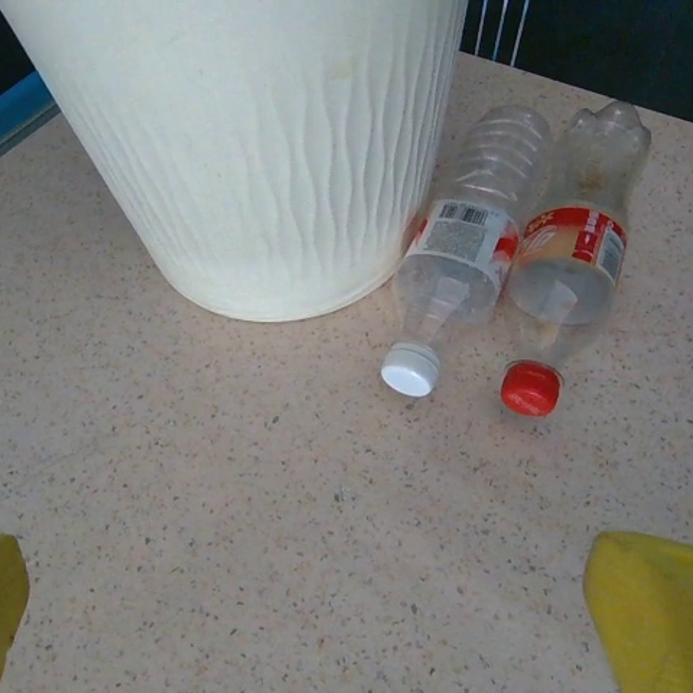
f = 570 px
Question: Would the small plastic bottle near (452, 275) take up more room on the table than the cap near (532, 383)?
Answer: yes

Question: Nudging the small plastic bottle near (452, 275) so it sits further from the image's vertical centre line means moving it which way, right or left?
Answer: right

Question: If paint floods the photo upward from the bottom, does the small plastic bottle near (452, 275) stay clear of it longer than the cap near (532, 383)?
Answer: yes

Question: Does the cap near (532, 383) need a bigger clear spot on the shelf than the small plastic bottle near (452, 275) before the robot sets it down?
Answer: no

